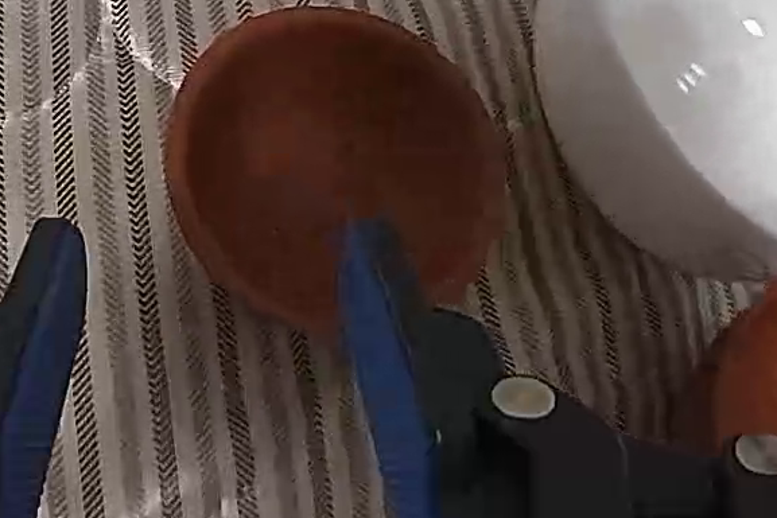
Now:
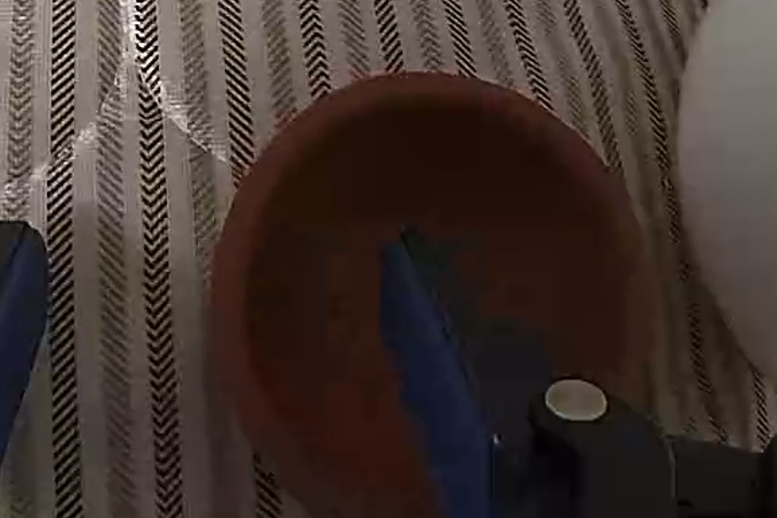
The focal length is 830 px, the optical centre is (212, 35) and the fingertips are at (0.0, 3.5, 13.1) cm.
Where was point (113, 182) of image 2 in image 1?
[100, 107]
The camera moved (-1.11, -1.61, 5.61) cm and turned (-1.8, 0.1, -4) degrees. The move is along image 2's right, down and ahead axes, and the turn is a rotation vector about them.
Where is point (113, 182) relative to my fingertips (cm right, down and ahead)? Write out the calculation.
In image 1: (100, 107)
Lens distortion: small
With the camera's turn undone = (100, 107) rotated by (1.8, -0.1, 4) degrees = (95, 73)
Disparity in y = 73 − 182 = -109 px
Pixels from centre = 73 − 35 = 38 px
Depth = (focal length × move down − pixels from centre × move ahead) ÷ disparity = (830 × (-1.61) − 38 × 5.61) ÷ (-109) = (-1336.3 − 213.18) ÷ (-109) = -1549.48 ÷ (-109) = 14.2 cm
Right of the camera = (x − centre x) × depth ÷ focal length = (113 − 212) × 14.2 ÷ 830 = -1.7 cm
Down from the camera = (y − centre y) × depth ÷ focal length = (182 − 35) × 14.2 ÷ 830 = 2.5 cm
From the fingertips = (right, down, depth) − fingertips = (-1.7, 2.5, 14.2) − (0.0, 3.5, 13.1) = (-1.7, -1.0, 1.1) cm
Between the fingers? maybe
